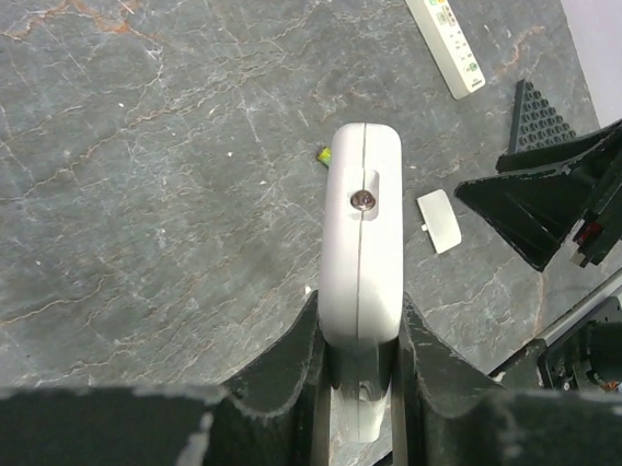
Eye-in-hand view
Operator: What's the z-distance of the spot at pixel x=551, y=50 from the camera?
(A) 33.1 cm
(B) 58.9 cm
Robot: (B)
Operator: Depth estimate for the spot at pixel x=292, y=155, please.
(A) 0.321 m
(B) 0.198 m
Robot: (A)
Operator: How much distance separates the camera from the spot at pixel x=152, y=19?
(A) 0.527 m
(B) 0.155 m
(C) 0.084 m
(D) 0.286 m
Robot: (D)
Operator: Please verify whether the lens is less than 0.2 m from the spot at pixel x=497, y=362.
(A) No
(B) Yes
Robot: (A)
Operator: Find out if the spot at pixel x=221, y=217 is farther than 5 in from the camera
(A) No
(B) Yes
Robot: (B)
